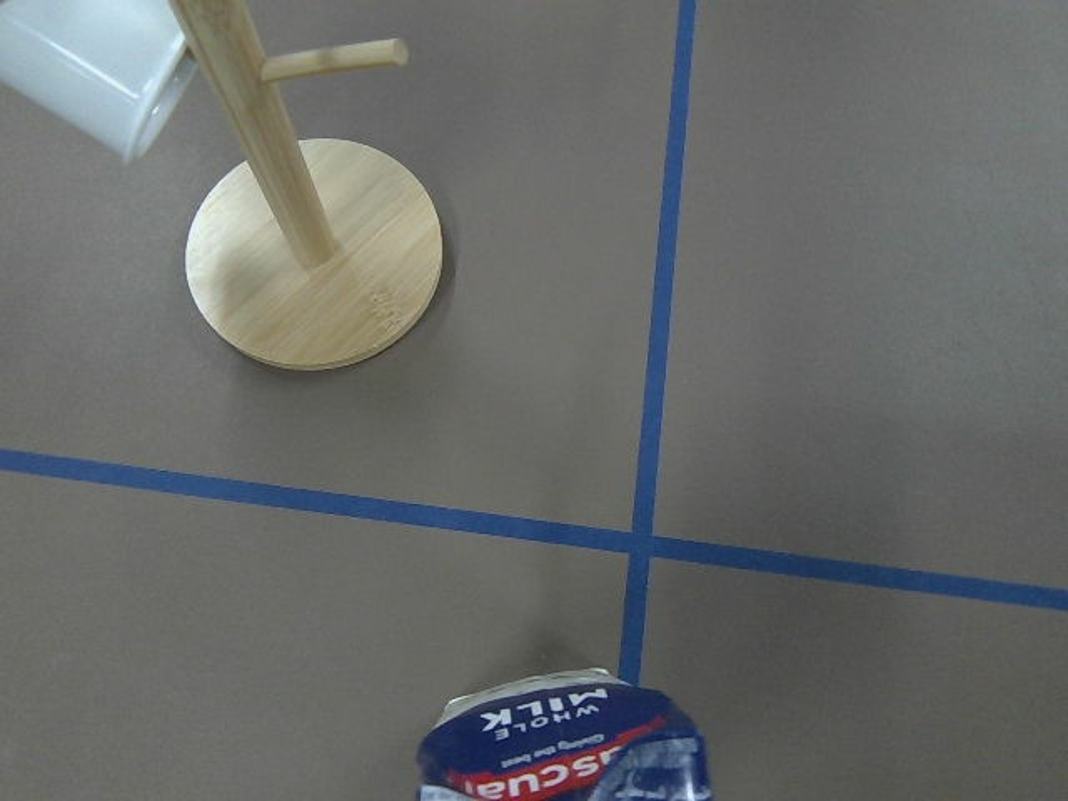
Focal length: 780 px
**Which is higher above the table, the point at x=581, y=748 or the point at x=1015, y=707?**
point at x=581, y=748

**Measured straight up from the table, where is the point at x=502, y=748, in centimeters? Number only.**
14.8

